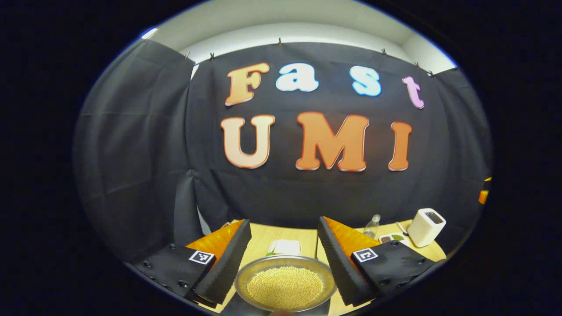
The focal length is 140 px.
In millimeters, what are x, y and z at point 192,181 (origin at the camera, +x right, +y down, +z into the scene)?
(-576, 163, 762)

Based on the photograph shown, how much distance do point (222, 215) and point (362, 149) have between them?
92.0 centimetres

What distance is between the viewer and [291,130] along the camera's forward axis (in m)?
0.576

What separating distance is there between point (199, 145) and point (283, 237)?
28.85 inches

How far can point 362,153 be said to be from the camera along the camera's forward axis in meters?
0.521

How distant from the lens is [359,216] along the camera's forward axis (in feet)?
1.938

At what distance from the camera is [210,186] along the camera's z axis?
0.770 metres

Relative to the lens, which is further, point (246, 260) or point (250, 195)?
point (250, 195)

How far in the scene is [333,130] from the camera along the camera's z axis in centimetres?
53.8

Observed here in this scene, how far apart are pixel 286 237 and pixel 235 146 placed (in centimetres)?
54.9

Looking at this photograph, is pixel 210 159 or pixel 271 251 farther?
pixel 210 159

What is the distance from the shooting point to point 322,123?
1.772 ft

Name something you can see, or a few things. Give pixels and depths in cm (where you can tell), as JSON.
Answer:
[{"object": "wooden table", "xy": [263, 235], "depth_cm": 56.6}, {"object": "white toaster", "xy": [425, 227]}, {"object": "induction cooktop", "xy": [232, 306]}, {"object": "sandwich plate", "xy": [283, 247], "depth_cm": 47.4}, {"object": "water bottle", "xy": [372, 225]}, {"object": "pot", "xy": [285, 283]}]

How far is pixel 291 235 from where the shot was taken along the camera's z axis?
56.5 cm

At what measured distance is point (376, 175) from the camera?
51.3 cm

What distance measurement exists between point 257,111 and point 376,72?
25.25 inches

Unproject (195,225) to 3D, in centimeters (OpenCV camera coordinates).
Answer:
(-59.8, 52.7, 73.1)
